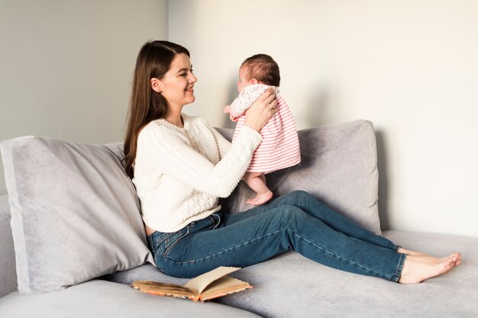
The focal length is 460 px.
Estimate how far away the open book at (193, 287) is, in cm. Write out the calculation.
Edge pixels: (131, 286), (240, 268)
Actual size ≈ 30.6 cm
Apparent size = √((240 − 131)² + (286 − 268)²) = 110 px
Distance = focal length × actual size ÷ apparent size = 460 × 30.6 ÷ 110 = 128.0 cm
